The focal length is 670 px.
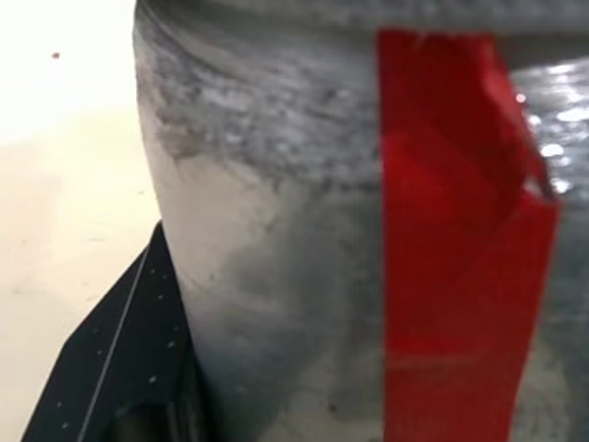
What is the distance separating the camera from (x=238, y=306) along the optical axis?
2.19 inches

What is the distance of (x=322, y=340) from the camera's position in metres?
0.05

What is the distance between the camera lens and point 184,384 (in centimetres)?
6.3

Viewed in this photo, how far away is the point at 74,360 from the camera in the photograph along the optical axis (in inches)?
2.53

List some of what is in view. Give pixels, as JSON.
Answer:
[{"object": "jar", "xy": [401, 313]}]

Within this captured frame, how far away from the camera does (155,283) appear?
71 millimetres

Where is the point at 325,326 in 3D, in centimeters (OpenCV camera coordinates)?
(0.3, 0.8, 5.4)

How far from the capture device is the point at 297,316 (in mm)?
54

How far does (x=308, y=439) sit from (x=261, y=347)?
10mm

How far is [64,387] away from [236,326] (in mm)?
18

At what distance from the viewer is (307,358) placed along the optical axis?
55mm

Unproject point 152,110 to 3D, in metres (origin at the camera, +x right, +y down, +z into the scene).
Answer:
(-0.012, -0.010, 0.058)

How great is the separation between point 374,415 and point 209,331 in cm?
1.6

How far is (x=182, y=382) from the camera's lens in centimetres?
6.2
